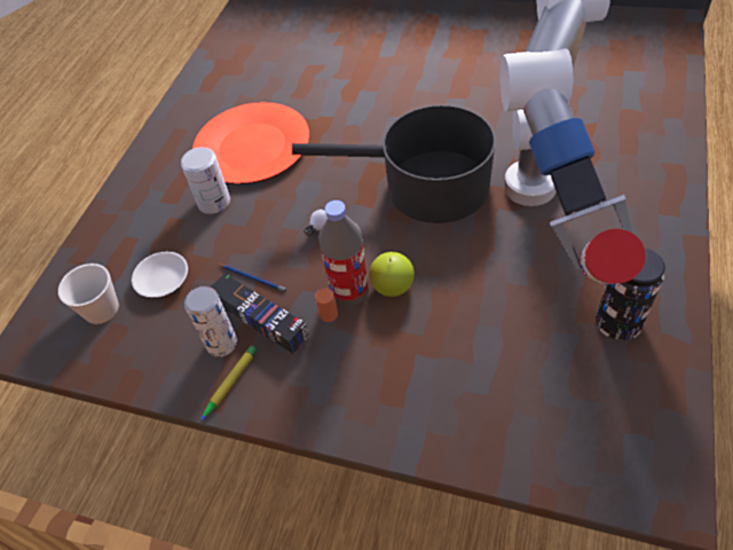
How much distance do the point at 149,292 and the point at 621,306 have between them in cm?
78.9

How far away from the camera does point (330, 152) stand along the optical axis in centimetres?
121.0

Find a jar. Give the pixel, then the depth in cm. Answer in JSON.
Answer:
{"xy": [630, 300], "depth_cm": 98.5}

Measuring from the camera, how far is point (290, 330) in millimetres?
1085

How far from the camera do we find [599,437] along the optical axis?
0.979 m

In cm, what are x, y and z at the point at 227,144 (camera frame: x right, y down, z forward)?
(-30.0, -28.0, 143.3)

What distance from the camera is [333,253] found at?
41.15 inches

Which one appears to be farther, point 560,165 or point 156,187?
point 156,187

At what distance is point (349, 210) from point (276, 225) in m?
0.144

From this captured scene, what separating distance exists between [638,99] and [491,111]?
0.967ft

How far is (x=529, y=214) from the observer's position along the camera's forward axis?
1245 mm

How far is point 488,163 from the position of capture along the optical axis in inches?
46.81

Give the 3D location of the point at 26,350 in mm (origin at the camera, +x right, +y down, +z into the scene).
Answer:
(-598, 132, 1152)

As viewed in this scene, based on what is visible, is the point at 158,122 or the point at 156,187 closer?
the point at 156,187

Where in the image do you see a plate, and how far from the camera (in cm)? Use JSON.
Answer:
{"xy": [253, 140], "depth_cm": 143.4}

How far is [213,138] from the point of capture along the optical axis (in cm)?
144.2

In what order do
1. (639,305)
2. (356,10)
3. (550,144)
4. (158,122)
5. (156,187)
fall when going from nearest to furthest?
1. (550,144)
2. (639,305)
3. (156,187)
4. (158,122)
5. (356,10)

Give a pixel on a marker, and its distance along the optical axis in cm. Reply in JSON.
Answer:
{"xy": [230, 379], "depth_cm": 106.6}

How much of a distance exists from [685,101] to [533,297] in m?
0.592

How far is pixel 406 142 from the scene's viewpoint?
1.320 metres

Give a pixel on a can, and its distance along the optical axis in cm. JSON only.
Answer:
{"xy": [211, 321], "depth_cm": 102.8}
